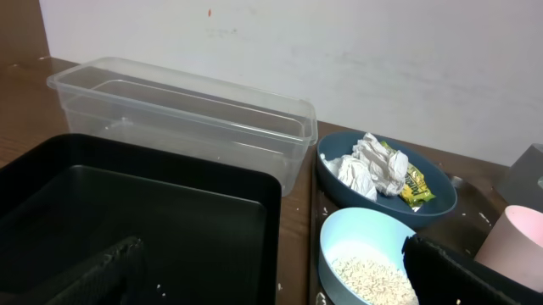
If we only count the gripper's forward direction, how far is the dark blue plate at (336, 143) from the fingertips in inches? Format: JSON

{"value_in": 13.6}

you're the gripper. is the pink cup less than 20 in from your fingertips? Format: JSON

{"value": true}

